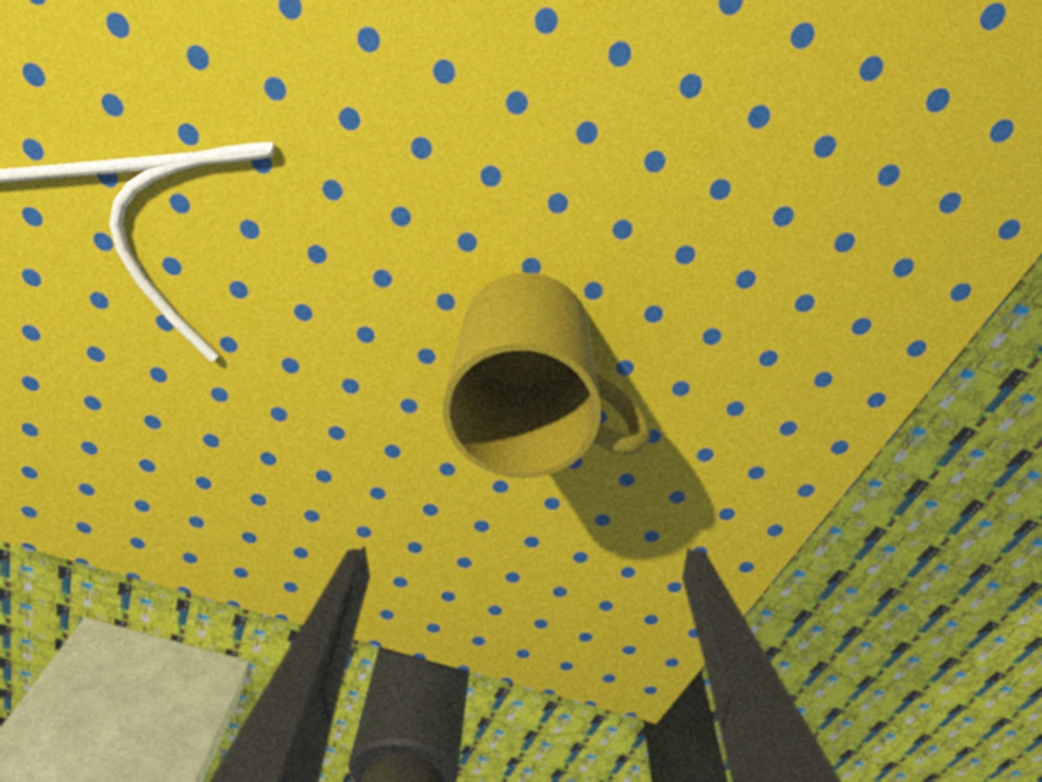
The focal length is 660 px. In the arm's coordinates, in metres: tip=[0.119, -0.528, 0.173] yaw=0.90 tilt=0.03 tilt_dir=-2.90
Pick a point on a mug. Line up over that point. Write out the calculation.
Mug: pixel (530, 388)
Where the gripper would land: (536, 256)
Gap right in the image ≈ -0.003 m
Gap up in the image ≈ -0.074 m
Image right, in the arm's axes = (cos(yaw), sin(yaw)) = (cos(0.90), sin(0.90)) = (0.622, 0.783)
Image up, in the arm's axes = (-sin(yaw), cos(yaw)) = (-0.783, 0.622)
Move = gap right * image right + gap up * image up = -0.003 * (0.622, 0.783) + (-0.074) * (-0.783, 0.622) = (0.056, -0.048) m
Target = tip + move = (0.119, -0.528) + (0.056, -0.048) = (0.175, -0.576) m
Distance to move = sqrt(0.056^2 + (-0.048)^2) = 0.074 m
Lined up to begin with (within 0.02 m)? 0.074 >= 0.02, so no
